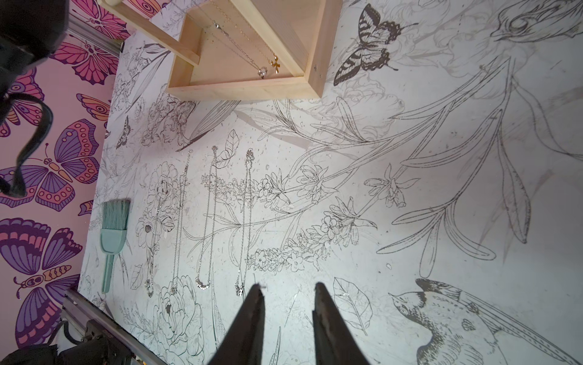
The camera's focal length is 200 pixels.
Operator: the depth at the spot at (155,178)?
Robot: 16.8 inches
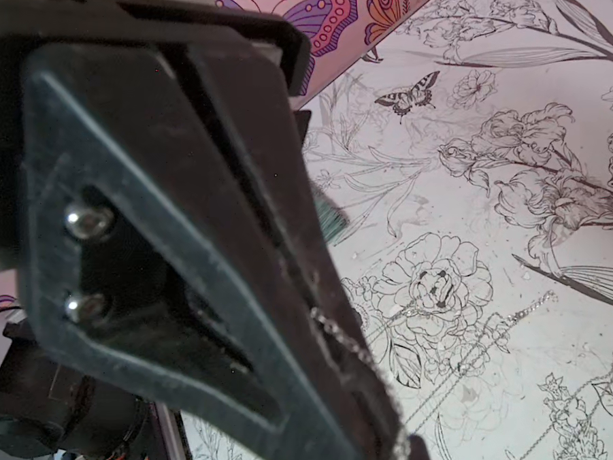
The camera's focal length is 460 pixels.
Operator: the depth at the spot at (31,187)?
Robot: 3.5 inches
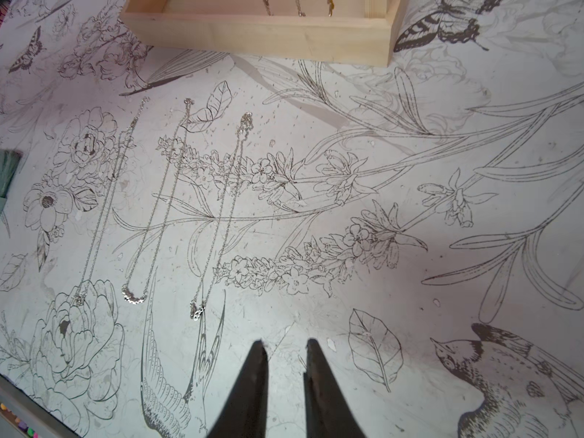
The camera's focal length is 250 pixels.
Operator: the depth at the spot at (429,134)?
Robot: 7.5 inches
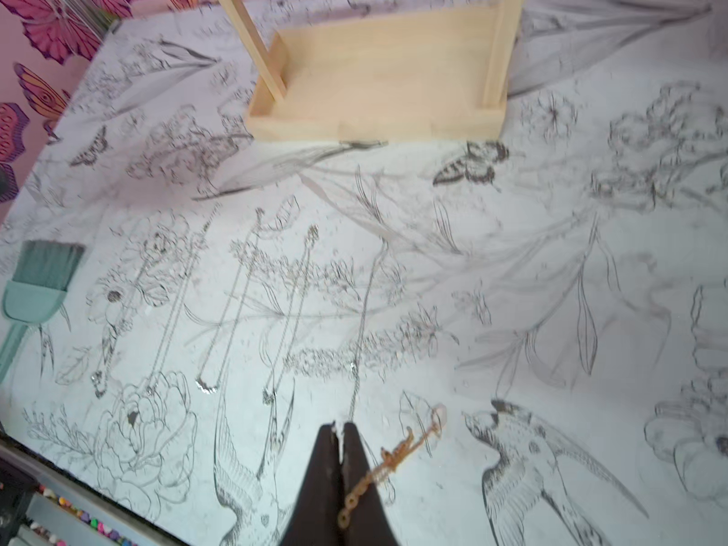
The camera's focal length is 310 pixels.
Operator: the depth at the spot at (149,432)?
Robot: 12.4 inches
